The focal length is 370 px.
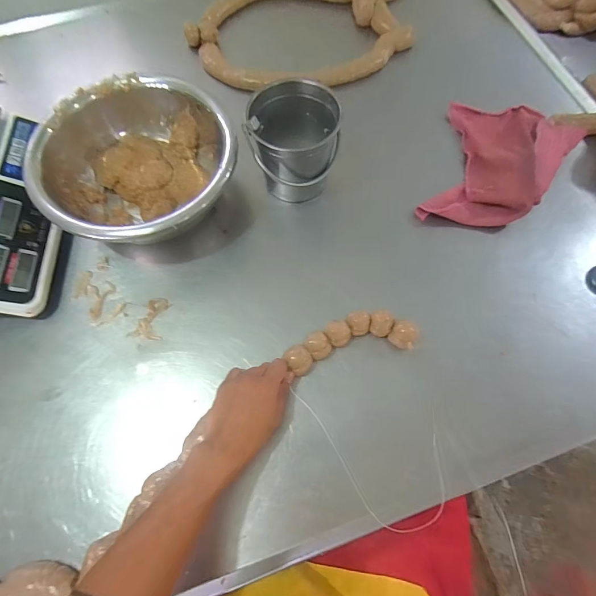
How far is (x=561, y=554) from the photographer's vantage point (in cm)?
110.4

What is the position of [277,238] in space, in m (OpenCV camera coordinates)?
(-0.035, -0.101, 0.616)

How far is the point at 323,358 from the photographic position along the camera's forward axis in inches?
20.24

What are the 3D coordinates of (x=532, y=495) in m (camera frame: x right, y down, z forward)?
(0.751, 0.631, 1.171)

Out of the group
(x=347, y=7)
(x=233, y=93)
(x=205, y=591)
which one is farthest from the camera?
(x=347, y=7)

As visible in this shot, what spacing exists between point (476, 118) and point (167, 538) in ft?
2.56

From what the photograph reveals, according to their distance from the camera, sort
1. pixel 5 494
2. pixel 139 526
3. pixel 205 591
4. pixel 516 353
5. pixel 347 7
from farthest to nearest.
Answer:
1. pixel 347 7
2. pixel 516 353
3. pixel 5 494
4. pixel 205 591
5. pixel 139 526

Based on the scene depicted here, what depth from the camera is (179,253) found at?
0.60m

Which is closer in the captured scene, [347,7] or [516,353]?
[516,353]

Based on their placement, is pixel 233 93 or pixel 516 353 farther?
pixel 233 93

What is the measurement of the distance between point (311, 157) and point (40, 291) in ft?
1.43

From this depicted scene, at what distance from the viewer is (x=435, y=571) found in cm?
42.1

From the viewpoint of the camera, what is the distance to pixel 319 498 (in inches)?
17.93

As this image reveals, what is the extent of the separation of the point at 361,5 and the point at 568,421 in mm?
839

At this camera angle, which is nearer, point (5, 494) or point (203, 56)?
point (5, 494)

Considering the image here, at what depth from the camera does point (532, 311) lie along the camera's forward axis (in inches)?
21.96

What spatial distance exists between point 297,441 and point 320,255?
297 millimetres

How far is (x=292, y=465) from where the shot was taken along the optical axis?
469 millimetres

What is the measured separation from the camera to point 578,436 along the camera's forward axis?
0.49 m

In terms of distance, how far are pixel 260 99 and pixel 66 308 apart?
42.1 cm

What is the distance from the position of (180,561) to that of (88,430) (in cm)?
22.9

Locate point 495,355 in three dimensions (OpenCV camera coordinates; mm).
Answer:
(290, 85, 538)

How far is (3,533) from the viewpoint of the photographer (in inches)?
17.42
